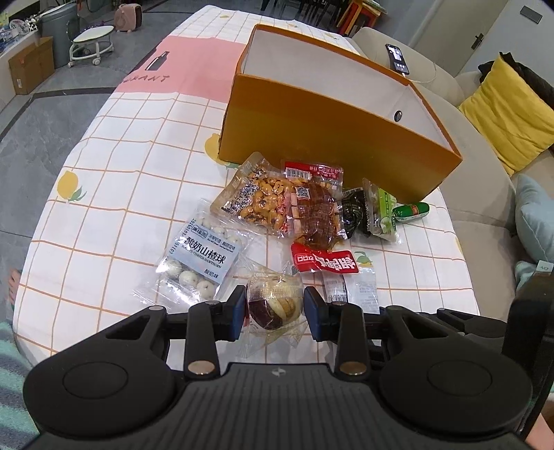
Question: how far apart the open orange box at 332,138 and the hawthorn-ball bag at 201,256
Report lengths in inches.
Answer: 7.0 inches

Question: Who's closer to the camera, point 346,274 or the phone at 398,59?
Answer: Point 346,274

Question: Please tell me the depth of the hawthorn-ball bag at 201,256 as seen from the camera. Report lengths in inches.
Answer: 8.3 inches

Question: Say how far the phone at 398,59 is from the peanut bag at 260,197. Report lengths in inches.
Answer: 39.3 inches

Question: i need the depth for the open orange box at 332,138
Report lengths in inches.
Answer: 10.1 inches

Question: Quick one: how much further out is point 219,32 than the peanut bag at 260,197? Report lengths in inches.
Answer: 10.3 inches

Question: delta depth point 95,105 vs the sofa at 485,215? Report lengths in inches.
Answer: 13.3 inches

